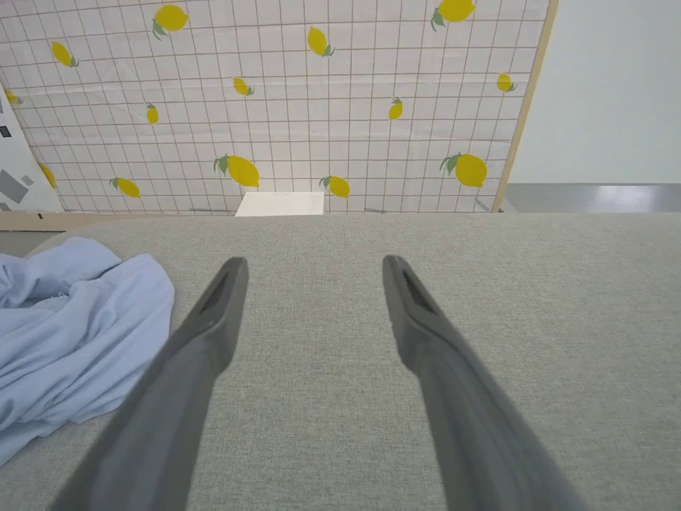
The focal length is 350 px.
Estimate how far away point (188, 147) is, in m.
0.914
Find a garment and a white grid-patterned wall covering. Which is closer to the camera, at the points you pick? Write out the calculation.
Garment: pixel (10, 352), depth ≈ 19.9 cm
White grid-patterned wall covering: pixel (311, 128), depth ≈ 86.2 cm
Depths: 19.9 < 86.2
Closer to the camera: garment
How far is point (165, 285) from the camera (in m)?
0.311
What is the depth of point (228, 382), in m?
0.241
